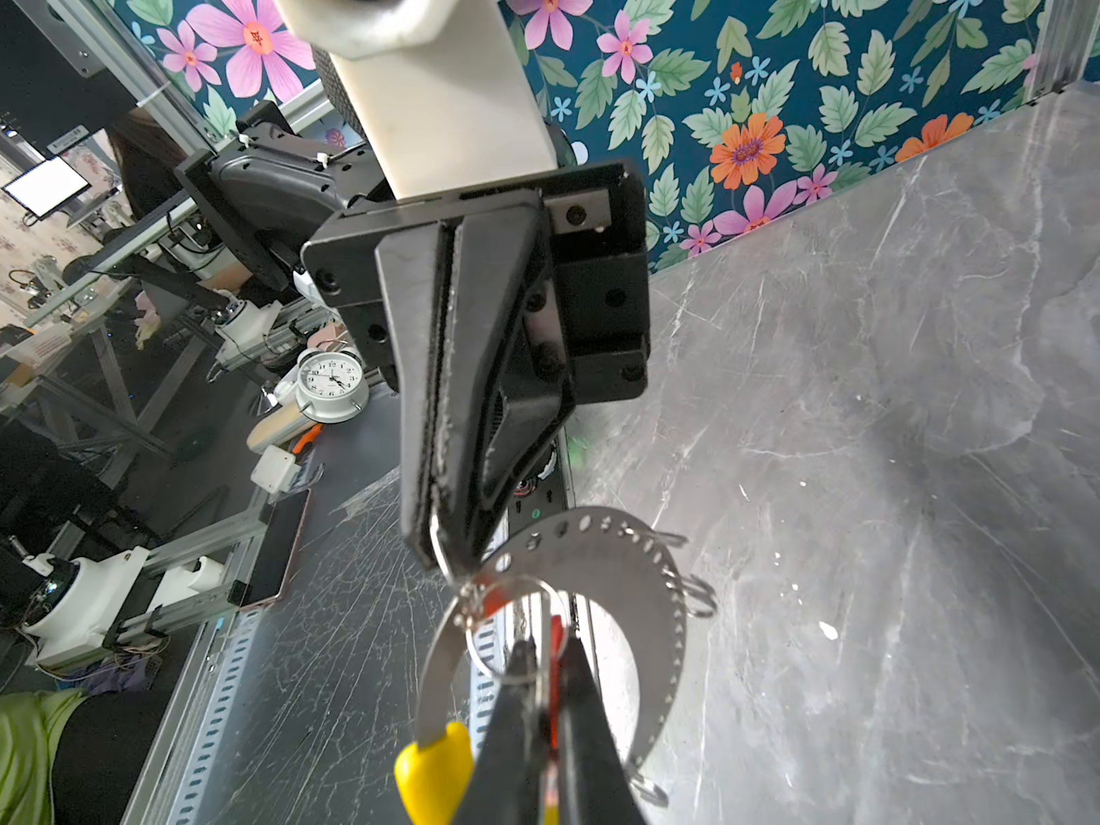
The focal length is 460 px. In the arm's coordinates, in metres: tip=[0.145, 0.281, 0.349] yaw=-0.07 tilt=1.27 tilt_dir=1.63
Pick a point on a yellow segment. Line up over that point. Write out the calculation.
Yellow segment: pixel (432, 775)
Where the gripper would land: (743, 815)
Error right in the picture ≈ -0.032 m
Error up in the picture ≈ -0.014 m, ignoring height (the point only appears above the landing spot because of the viewpoint)
Picture right, in the arm's axes = (cos(yaw), sin(yaw)) = (cos(-0.07), sin(-0.07)) = (0.998, -0.070)
Picture up, in the arm's axes = (-sin(yaw), cos(yaw)) = (0.070, 0.998)
Move = error right · picture right + error up · picture up = -0.032 · (0.998, -0.070) + (-0.014) · (0.070, 0.998) = (-0.033, -0.012) m
Goal = tip + move = (0.145, 0.281) + (-0.033, -0.012) = (0.112, 0.269) m
Distance to move = √((-0.033)² + (-0.012)²) = 0.035 m
Lined up before the move (within 0.02 m)? 0.035 ≥ 0.02, so no
